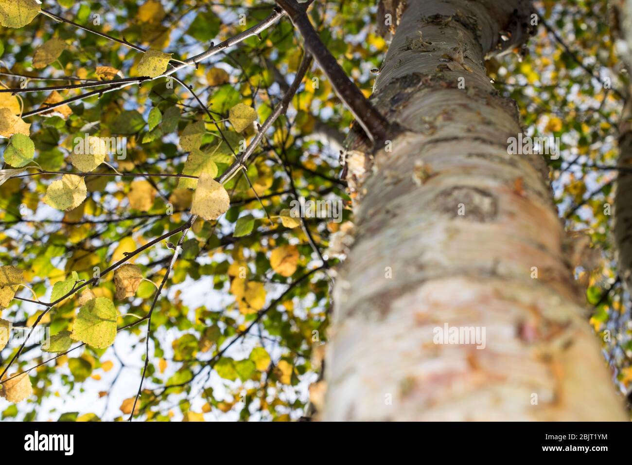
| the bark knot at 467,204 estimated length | 60 mm |
